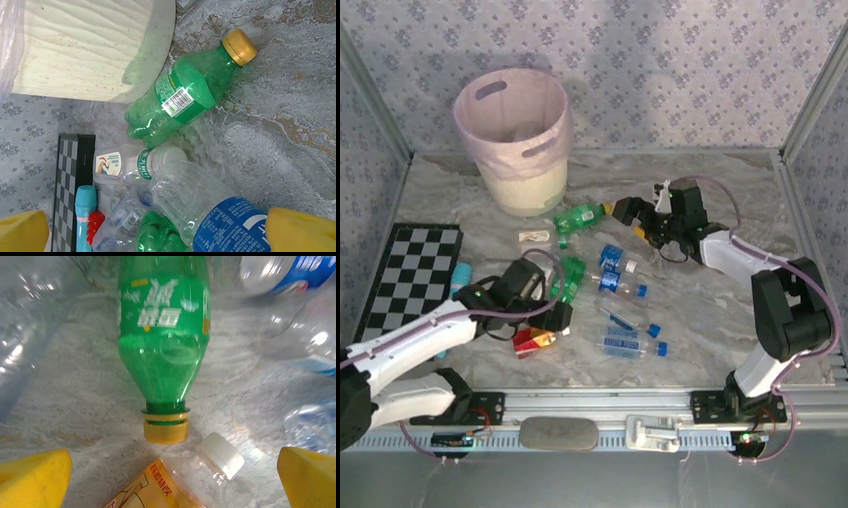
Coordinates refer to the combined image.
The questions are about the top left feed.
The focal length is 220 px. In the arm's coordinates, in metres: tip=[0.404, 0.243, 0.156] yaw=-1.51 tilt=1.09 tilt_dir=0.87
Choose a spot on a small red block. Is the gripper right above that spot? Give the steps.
Small red block: at (94, 224)
Spot straight below the gripper: (299, 201)
Error right in the image ≈ -0.384 m
Error up in the image ≈ -0.061 m
Image right, in the arm's axes = (cos(yaw), sin(yaw)) = (cos(-1.51), sin(-1.51)) = (0.061, -0.998)
Image up, in the arm's axes = (-sin(yaw), cos(yaw)) = (0.998, 0.061)
Move = error right * image right + error up * image up = -0.384 * (0.061, -0.998) + (-0.061) * (0.998, 0.061) = (-0.084, 0.380) m
Target = tip + move = (0.404, 0.243) + (-0.084, 0.380) = (0.320, 0.623) m
Length of the move = sqrt((-0.084)^2 + 0.380^2) = 0.389 m
Lined up (within 0.02 m)? 0.389 >= 0.02, so no
